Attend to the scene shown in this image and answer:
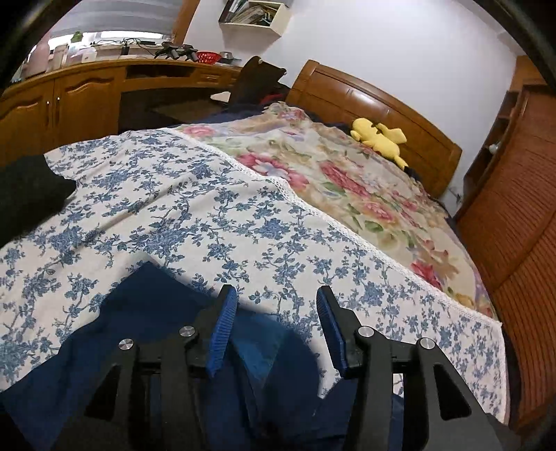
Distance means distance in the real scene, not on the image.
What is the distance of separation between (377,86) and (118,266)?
181.2cm

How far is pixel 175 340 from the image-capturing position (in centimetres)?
6.9

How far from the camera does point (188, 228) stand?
299 mm

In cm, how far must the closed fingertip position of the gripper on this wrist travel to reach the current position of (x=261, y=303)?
13.9

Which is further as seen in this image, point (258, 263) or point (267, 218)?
point (267, 218)

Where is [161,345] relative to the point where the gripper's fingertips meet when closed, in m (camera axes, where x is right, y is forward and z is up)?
(-0.048, -0.059, -0.008)

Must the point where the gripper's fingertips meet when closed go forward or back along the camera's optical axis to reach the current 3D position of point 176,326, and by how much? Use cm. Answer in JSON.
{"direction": "forward", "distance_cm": 4.8}

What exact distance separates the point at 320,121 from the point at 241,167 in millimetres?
1078

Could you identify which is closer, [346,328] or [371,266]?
[346,328]

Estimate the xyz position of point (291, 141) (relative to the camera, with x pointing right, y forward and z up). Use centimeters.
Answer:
(5.9, 84.7, 40.0)

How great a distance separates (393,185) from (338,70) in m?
1.02

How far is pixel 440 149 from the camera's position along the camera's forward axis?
1189 mm

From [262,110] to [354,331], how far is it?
1288 mm

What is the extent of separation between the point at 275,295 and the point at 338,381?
0.460 feet

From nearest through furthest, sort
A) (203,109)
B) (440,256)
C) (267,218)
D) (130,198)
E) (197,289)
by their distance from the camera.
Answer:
(197,289), (130,198), (267,218), (440,256), (203,109)

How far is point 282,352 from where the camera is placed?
0.697ft

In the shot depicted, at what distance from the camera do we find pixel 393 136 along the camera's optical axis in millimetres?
1198

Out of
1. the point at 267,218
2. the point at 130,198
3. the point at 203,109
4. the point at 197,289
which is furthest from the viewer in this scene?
the point at 203,109

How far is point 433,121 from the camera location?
1.15 m

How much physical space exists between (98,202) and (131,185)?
7.2 centimetres

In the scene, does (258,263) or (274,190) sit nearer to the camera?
(258,263)

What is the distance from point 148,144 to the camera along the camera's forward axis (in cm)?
43.2

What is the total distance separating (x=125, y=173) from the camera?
330 mm

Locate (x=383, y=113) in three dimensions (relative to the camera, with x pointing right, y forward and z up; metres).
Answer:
(0.775, 1.238, 0.887)

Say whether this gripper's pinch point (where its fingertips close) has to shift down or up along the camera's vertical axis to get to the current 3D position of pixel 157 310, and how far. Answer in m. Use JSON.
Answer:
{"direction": "down", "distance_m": 0.039}

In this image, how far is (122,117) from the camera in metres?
0.78

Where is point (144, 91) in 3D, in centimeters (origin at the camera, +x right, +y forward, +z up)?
(-72.0, 80.1, 78.1)
